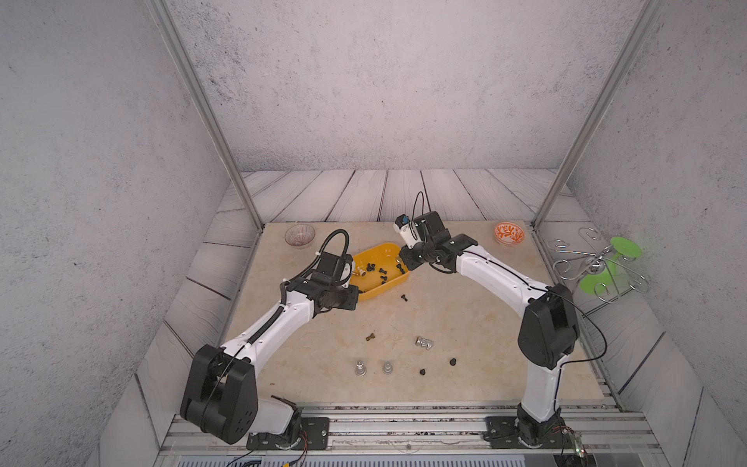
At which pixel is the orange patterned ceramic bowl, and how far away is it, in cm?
(509, 234), 116.3 cm
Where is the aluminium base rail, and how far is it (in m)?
(395, 434), 0.757 m
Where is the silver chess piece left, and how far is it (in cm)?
(360, 371), 83.7 cm
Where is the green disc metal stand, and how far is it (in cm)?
(600, 271), 74.8 cm
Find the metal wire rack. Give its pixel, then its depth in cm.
(591, 259), 75.4 cm
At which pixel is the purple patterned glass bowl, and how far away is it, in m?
(299, 234), 1.167 m
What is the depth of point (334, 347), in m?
0.90
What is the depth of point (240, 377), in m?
0.41
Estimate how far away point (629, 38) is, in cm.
76.3
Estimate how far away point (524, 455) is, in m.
0.72
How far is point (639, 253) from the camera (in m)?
0.77
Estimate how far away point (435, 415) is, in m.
0.78
